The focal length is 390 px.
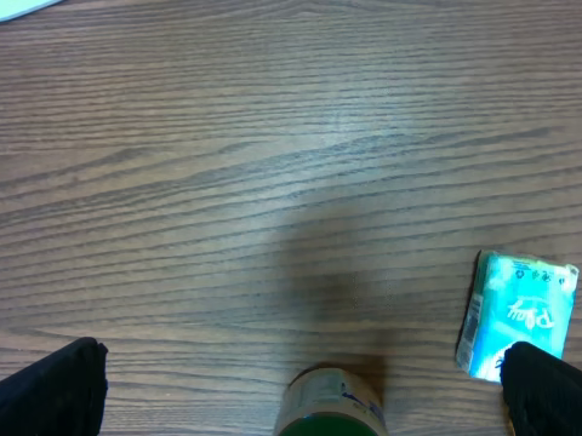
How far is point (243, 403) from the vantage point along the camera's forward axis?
26.4 cm

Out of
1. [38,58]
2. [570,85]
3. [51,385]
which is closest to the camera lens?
[51,385]

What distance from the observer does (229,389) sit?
265 mm

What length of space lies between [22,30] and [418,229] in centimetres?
29.3

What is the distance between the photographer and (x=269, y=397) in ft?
0.858

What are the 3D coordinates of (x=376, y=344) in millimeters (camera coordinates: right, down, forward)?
(56, 82, 252)

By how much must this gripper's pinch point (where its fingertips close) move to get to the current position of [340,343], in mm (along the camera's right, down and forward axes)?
(26, 47, 160)

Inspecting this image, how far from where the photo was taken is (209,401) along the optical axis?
267 mm

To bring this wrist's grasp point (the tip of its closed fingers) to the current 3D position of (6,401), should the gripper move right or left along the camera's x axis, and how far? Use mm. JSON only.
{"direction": "left", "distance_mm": 53}

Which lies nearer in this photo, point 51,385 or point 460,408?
point 51,385

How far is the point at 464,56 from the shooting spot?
0.238 meters

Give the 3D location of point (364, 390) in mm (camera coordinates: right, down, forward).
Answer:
(44, 103, 232)

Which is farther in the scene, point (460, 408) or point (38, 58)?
point (38, 58)

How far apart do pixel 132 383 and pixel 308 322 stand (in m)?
0.127

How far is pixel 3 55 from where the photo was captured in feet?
0.896

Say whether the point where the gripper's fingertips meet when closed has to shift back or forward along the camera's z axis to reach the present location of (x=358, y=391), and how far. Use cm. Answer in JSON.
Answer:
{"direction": "forward", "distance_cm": 12.9}

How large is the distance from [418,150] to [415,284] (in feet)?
0.279

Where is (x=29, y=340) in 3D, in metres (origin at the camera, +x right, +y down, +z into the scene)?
(-0.178, 0.084, 0.280)

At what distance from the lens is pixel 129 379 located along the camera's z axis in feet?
0.894

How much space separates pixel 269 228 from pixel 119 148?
11.3cm

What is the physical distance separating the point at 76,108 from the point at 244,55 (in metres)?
0.117

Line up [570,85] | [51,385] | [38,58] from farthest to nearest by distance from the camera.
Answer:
[38,58]
[570,85]
[51,385]

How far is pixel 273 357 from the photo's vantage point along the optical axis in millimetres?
260

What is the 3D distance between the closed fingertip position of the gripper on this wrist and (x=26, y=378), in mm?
58

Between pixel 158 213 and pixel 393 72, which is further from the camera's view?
pixel 158 213

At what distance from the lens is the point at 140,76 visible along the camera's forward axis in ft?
0.862

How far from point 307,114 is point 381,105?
1.86 inches
